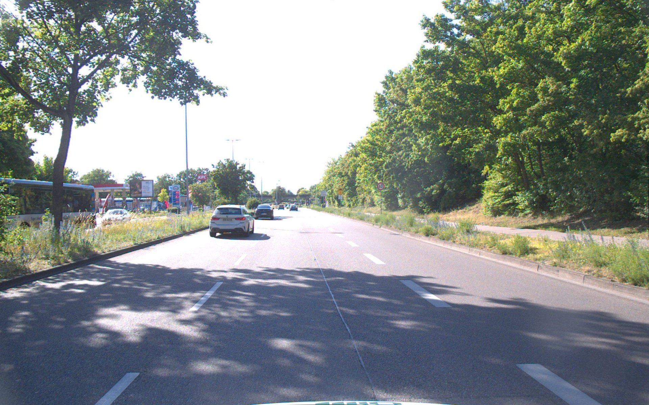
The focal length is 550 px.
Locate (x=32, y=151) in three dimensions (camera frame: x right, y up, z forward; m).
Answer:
(-27.50, 4.22, 50.48)

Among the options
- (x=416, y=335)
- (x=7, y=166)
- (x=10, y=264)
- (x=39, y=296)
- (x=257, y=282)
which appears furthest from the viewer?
(x=7, y=166)

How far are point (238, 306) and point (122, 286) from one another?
3.23m

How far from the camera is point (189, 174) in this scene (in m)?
43.4

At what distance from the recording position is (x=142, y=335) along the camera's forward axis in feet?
21.1

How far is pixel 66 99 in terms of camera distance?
18316 millimetres

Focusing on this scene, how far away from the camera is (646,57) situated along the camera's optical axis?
53.0 ft

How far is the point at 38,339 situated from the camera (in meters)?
6.24

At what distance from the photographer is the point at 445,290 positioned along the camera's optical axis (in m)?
9.86

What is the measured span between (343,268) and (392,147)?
1445 inches

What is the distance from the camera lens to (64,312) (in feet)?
25.4

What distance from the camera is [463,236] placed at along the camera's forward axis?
2006 cm

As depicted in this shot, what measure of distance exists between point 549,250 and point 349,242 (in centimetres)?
934

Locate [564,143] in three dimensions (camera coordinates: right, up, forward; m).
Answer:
(11.09, 2.52, 25.81)

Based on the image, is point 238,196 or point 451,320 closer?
point 451,320

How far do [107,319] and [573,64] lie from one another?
15.8 metres

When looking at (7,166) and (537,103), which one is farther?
(7,166)

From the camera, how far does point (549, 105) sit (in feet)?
62.7

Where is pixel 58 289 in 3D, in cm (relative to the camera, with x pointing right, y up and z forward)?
(-495, -157, 995)

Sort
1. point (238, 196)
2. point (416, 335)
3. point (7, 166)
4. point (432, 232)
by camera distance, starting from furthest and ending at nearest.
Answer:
point (238, 196), point (7, 166), point (432, 232), point (416, 335)

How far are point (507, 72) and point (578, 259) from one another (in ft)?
32.8

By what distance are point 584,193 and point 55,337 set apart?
61.6 ft

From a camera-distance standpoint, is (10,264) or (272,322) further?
(10,264)
